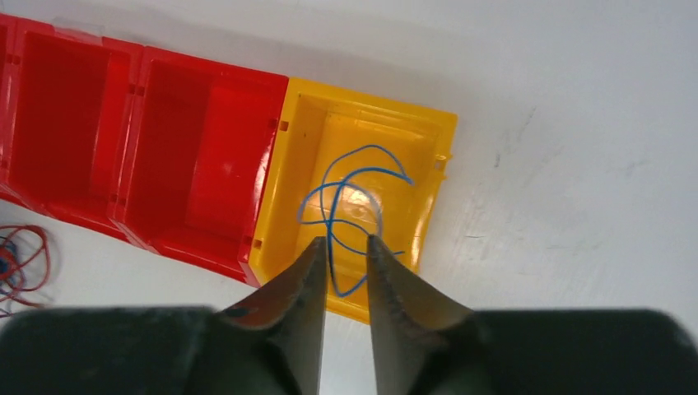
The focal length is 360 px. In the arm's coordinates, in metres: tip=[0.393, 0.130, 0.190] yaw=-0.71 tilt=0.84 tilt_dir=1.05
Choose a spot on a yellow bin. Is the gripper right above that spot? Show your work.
Yellow bin: at (337, 119)
Where the gripper would land: (388, 208)
Offset right in the image ≈ -0.045 m
Offset up in the image ≈ 0.080 m
Image right, in the arm's axes = (cos(yaw), sin(yaw)) = (cos(-0.71), sin(-0.71)) = (0.758, -0.652)
Image up, in the arm's axes = (-sin(yaw), cos(yaw)) = (0.652, 0.758)
Move = offset right × image right + offset up × image up = -0.045 × (0.758, -0.652) + 0.080 × (0.652, 0.758) = (0.018, 0.090) m
Target = tip + move = (0.393, 0.130) + (0.018, 0.090) = (0.411, 0.220) m
Length of the move = √(0.018² + 0.090²) = 0.092 m
Lined up (within 0.02 m)? 0.092 ≥ 0.02, so no
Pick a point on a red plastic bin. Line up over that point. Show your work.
Red plastic bin: at (207, 110)
Where the gripper would land: (388, 208)
Offset right in the image ≈ -0.176 m
Offset up in the image ≈ 0.094 m
Image right, in the arm's axes = (cos(yaw), sin(yaw)) = (cos(-0.71), sin(-0.71)) = (0.758, -0.652)
Image up, in the arm's axes = (-sin(yaw), cos(yaw)) = (0.652, 0.758)
Move = offset right × image right + offset up × image up = -0.176 × (0.758, -0.652) + 0.094 × (0.652, 0.758) = (-0.072, 0.186) m
Target = tip + move = (0.393, 0.130) + (-0.072, 0.186) = (0.321, 0.316) m
Length of the move = √((-0.072)² + 0.186²) = 0.199 m
Lined up to begin with (within 0.02 m)? 0.199 ≥ 0.02, so no
